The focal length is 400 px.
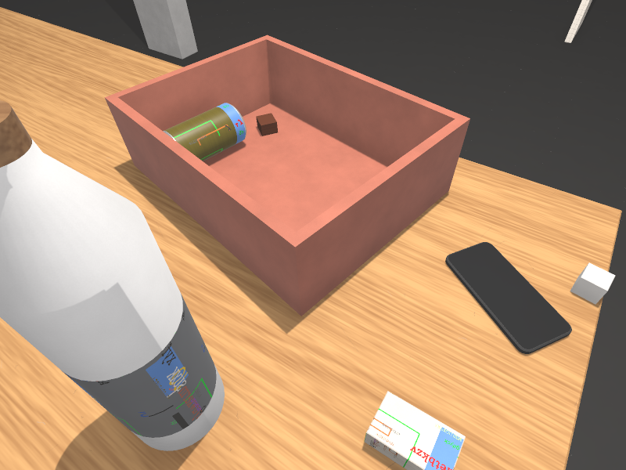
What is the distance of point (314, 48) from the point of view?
245.9cm

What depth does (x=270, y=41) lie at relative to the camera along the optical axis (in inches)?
26.86

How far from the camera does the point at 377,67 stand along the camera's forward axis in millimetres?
2263

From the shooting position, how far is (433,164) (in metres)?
0.49

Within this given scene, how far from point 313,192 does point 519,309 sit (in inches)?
12.19

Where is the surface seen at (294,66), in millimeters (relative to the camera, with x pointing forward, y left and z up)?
(672, 31, 284)

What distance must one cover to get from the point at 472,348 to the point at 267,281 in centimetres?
23.8

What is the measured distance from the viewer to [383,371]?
405 mm

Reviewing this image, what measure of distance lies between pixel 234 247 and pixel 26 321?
30.5 cm

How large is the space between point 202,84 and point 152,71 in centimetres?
31.9

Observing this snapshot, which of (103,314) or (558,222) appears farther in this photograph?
(558,222)

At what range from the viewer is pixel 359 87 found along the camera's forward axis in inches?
23.23

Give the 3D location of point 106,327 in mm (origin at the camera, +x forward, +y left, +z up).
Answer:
(214, 111, -50)

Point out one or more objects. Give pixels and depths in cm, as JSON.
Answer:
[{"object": "box", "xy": [413, 436], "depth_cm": 33.7}, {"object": "phone", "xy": [508, 298], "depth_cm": 45.1}, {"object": "block", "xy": [267, 124], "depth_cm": 68.2}]

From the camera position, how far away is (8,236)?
176 millimetres

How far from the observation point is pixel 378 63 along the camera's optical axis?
2.30 m

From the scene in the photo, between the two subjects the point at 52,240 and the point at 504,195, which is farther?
the point at 504,195

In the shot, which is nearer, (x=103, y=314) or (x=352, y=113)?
(x=103, y=314)
